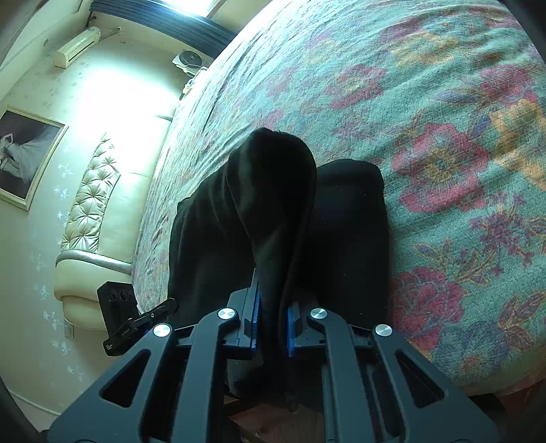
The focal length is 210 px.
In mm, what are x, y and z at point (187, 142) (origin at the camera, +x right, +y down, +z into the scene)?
(-343, -309, 743)

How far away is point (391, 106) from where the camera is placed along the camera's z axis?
15.5cm

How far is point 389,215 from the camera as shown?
14.2 centimetres

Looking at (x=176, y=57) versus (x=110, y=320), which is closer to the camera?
(x=110, y=320)

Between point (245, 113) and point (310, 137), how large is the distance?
231 millimetres

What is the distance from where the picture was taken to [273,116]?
1.016ft

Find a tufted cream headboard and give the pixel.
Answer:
[89, 204]

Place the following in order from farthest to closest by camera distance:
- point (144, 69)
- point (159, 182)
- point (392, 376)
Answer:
point (144, 69)
point (159, 182)
point (392, 376)

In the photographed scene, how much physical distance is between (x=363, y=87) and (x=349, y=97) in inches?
0.87

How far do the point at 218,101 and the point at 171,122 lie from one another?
1.276 m

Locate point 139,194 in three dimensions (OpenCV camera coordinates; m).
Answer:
(-0.955, -0.184, 1.257)

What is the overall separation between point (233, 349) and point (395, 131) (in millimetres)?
194

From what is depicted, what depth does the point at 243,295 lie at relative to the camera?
0.093 m

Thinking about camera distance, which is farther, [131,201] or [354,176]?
[131,201]

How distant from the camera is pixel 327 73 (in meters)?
0.234

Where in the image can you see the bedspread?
[444, 136]

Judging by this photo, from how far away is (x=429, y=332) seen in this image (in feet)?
0.307

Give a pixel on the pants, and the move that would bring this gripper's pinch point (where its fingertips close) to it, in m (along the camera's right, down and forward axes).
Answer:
[273, 204], offset (-0.001, -0.044, -0.026)

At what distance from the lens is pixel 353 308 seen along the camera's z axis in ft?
0.363

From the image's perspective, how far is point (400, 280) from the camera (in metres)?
0.122
